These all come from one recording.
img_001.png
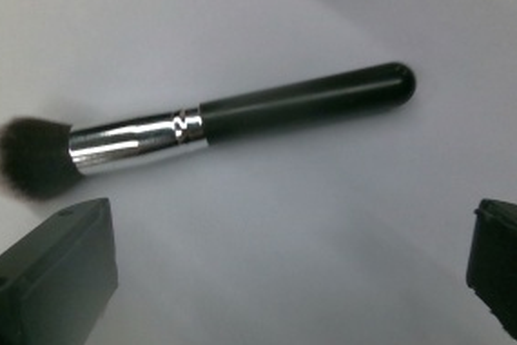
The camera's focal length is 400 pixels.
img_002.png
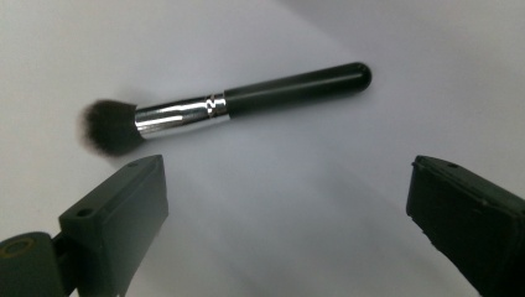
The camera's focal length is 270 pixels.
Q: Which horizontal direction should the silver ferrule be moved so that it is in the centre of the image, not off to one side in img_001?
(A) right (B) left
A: A
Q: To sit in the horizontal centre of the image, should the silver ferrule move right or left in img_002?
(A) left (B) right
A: B
